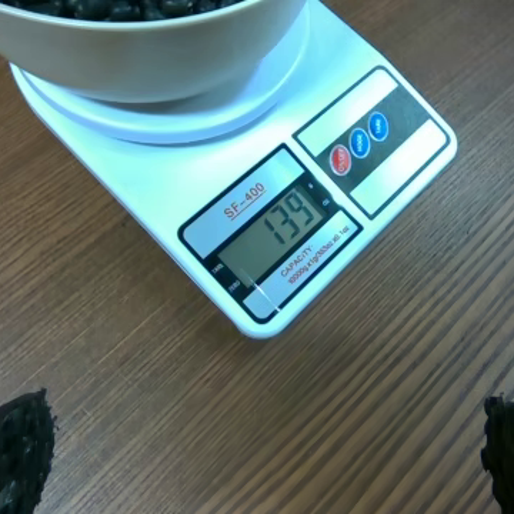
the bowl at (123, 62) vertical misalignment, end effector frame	up by 6.4 cm
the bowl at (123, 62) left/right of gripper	left
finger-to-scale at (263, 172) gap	14.0 cm
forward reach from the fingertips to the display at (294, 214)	12.9 cm
